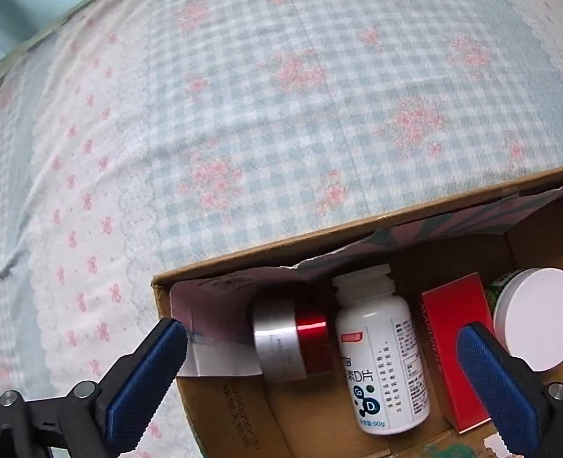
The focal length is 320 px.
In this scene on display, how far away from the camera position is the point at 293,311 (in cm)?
19.4

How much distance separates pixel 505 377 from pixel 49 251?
14.34 inches

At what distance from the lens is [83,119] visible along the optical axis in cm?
29.0

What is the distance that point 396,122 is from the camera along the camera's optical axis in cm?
23.4

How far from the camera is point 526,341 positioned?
0.474ft

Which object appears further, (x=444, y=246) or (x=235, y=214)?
(x=235, y=214)

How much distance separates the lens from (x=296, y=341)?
186 mm

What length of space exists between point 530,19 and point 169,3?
0.433 m

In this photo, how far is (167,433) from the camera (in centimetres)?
21.8

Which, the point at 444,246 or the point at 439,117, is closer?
the point at 444,246

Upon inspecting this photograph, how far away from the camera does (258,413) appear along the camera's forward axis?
0.183 m

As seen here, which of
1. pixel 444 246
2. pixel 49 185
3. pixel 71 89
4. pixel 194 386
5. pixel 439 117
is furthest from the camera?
pixel 71 89

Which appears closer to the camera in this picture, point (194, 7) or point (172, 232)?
point (172, 232)

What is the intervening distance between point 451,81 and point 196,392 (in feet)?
0.972

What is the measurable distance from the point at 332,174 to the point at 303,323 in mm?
110

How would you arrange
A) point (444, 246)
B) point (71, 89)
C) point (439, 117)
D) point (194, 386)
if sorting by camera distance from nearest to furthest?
point (194, 386)
point (444, 246)
point (439, 117)
point (71, 89)

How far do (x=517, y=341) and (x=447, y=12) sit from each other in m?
0.316

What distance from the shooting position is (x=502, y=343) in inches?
6.00

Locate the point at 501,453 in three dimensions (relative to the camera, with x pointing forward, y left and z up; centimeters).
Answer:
(12.5, -12.8, -14.0)

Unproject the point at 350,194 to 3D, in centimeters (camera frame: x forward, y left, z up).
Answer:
(22.9, -5.0, 2.5)

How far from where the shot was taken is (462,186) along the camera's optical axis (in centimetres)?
21.6

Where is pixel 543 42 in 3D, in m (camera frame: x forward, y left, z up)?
(0.224, -0.287, 0.217)

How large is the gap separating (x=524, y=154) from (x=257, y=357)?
10.49 inches
